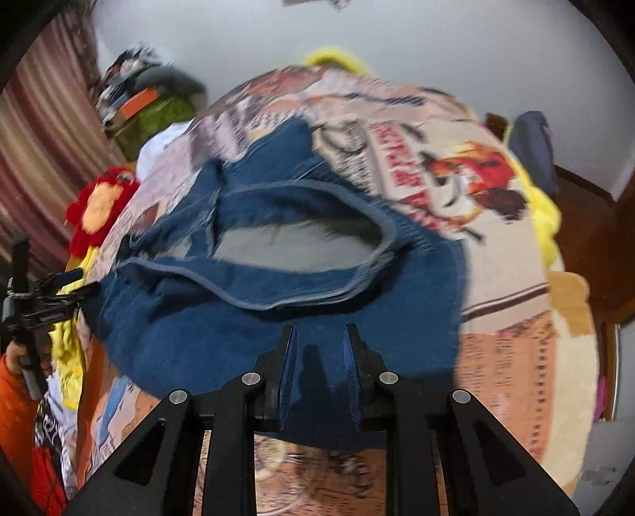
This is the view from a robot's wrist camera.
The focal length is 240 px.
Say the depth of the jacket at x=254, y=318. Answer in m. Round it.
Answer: roughly 0.18 m
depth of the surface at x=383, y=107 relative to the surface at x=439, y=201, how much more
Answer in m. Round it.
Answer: roughly 0.14 m
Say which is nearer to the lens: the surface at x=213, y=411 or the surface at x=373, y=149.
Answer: the surface at x=213, y=411
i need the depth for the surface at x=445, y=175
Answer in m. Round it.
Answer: roughly 0.26 m
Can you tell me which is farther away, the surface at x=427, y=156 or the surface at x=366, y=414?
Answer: the surface at x=427, y=156
